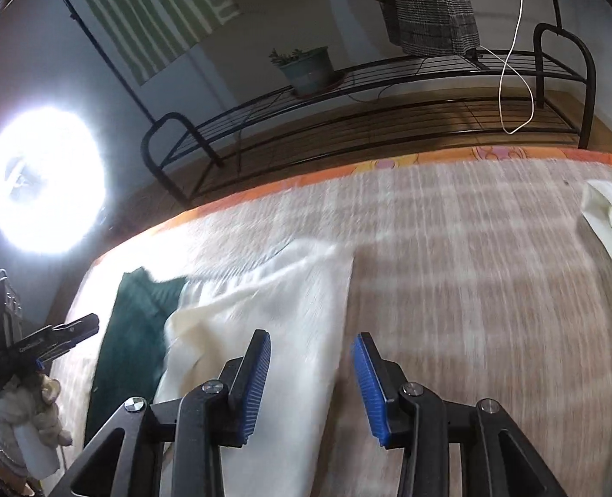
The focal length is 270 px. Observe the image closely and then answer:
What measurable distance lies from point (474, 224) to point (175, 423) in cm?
17.8

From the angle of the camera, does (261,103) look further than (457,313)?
Yes

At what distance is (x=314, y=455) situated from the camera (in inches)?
3.89

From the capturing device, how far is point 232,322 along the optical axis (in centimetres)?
16.6

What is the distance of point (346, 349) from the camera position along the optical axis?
0.131 m

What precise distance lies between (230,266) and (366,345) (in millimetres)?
137

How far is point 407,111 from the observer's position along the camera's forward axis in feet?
2.689

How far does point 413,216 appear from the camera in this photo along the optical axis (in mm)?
164

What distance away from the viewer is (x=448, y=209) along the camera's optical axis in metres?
0.156

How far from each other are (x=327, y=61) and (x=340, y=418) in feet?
2.544

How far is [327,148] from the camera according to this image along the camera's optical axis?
0.847 meters

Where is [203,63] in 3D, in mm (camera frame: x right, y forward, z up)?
(-450, 912, 826)

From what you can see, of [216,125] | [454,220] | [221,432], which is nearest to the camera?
[221,432]

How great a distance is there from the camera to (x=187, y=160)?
127.4 centimetres

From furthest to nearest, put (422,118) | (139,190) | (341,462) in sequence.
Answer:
(139,190)
(422,118)
(341,462)

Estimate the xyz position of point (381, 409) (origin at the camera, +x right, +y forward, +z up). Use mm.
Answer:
(22, 65, -47)

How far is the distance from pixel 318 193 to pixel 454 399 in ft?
0.576

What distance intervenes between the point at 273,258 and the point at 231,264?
41 mm

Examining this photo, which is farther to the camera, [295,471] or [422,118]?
[422,118]

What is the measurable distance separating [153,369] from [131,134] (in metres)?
1.444

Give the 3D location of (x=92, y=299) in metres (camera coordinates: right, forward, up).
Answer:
(-0.342, 0.321, -0.075)

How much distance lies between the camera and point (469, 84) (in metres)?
0.778
